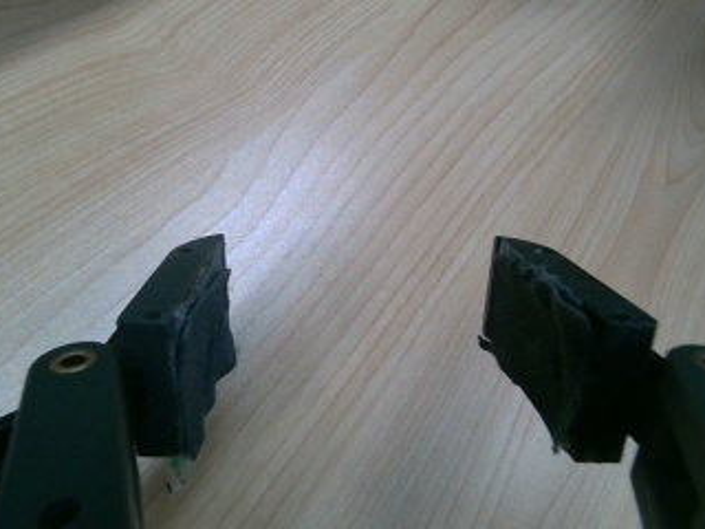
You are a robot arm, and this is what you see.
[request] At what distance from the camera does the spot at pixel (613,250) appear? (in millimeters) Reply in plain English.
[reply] The range from the camera to the spot at pixel (613,250) is 188 mm.
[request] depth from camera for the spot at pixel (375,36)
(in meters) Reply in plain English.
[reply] The depth of the spot at pixel (375,36) is 0.193 m.
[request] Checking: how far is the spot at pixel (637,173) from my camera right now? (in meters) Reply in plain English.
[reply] From the viewpoint of this photo, the spot at pixel (637,173) is 0.211 m away.
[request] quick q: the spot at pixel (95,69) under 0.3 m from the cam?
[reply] Yes
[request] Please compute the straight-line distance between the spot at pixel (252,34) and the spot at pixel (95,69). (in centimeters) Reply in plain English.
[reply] The spot at pixel (252,34) and the spot at pixel (95,69) sit about 5.7 cm from each other.
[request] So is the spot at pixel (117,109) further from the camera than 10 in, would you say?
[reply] No
